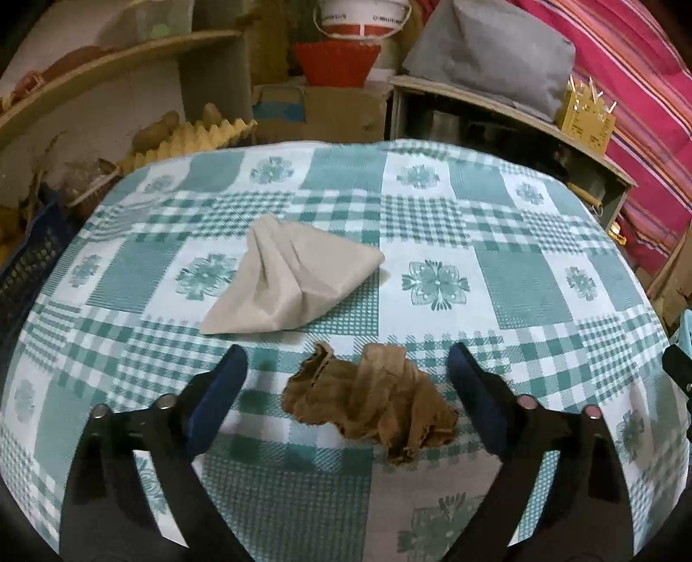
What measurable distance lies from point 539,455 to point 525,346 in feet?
0.37

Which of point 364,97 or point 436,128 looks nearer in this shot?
point 364,97

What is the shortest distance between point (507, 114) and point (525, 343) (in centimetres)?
60.1

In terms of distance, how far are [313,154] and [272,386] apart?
25.0 centimetres

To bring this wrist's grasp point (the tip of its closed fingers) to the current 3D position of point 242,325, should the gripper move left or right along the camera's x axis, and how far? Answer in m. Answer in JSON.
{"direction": "left", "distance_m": 0.052}

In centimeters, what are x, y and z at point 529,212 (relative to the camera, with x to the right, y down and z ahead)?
(21.0, -7.1, 24.9)

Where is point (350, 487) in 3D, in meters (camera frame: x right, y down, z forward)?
(0.002, 0.094, 0.091)

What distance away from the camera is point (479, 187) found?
0.27m

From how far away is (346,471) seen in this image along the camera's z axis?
0.10 metres

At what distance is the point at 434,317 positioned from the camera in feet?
0.51

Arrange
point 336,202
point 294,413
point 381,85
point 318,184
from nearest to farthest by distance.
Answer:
point 294,413, point 336,202, point 318,184, point 381,85

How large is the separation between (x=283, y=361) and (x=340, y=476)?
0.07 m

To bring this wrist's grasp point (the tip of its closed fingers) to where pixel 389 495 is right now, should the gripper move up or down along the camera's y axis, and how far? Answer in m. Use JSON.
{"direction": "down", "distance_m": 0.064}

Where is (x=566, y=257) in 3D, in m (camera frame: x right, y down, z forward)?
(0.220, -0.017, 0.200)

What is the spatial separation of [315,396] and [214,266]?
0.13m

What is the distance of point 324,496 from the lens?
8.7cm

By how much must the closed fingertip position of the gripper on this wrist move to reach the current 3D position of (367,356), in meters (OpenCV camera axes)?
(0.008, -0.003, -0.031)

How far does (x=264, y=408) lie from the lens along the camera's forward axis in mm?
115

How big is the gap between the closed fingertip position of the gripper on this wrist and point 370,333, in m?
0.02

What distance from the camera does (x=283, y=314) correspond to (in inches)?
4.83

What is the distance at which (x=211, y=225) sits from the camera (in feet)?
0.69

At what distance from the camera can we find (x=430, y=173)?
0.28 metres

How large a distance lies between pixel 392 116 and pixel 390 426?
2.292 ft

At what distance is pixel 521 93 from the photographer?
475 mm

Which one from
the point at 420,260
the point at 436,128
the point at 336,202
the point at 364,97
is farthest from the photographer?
the point at 436,128

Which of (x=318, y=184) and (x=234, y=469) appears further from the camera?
(x=318, y=184)

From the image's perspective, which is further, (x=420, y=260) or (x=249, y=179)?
(x=249, y=179)
